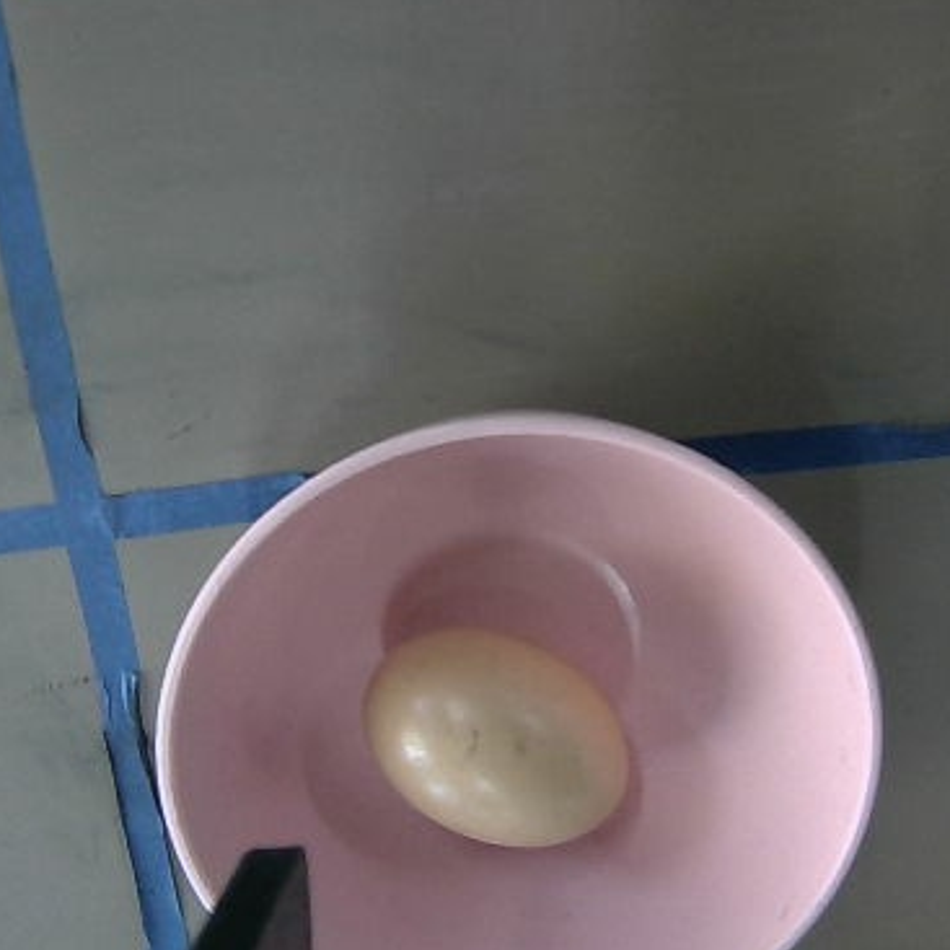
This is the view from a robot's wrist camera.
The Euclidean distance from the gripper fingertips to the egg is four inches.
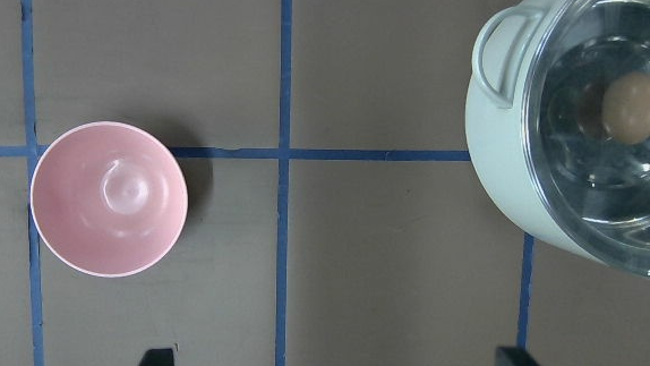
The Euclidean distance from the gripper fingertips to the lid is sixteen inches.
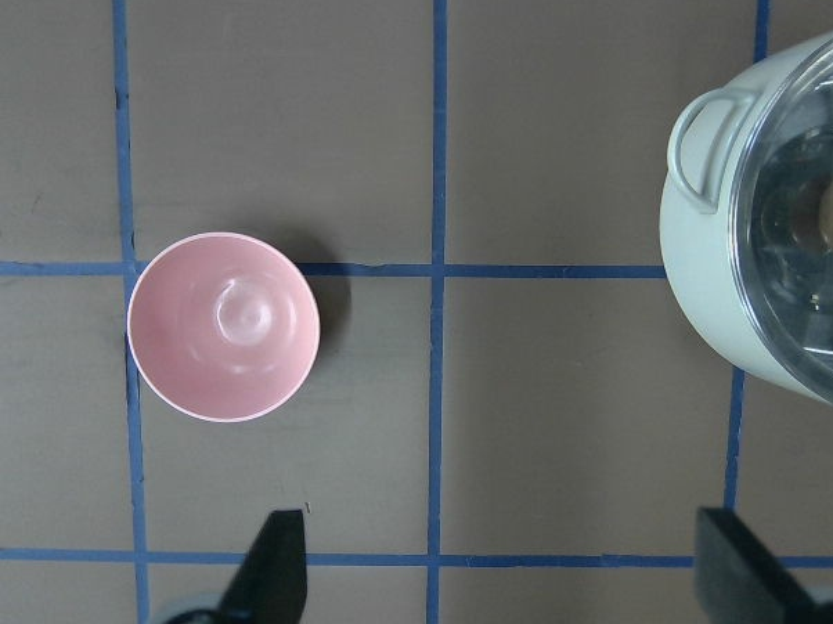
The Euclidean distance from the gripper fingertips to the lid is sixteen inches.
